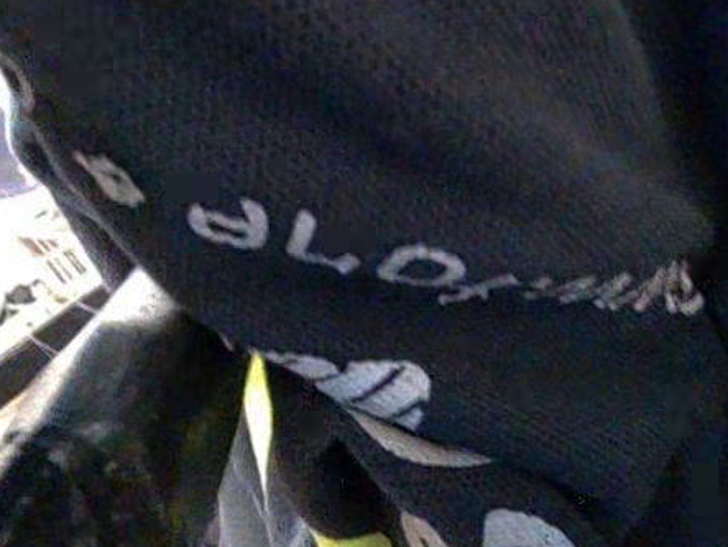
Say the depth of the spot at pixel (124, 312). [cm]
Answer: 7.1 cm
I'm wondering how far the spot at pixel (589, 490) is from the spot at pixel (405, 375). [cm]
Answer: 2.5 cm
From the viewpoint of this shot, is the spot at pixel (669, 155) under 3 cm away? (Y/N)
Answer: N
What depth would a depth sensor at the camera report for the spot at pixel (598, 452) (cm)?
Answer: 6.8 cm
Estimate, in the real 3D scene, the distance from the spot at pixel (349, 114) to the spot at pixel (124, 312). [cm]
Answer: 3.5 cm
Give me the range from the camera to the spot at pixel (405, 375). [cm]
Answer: 6.2 cm
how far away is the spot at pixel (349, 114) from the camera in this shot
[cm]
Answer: 5.1 cm
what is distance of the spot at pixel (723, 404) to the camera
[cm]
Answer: 7.3 cm
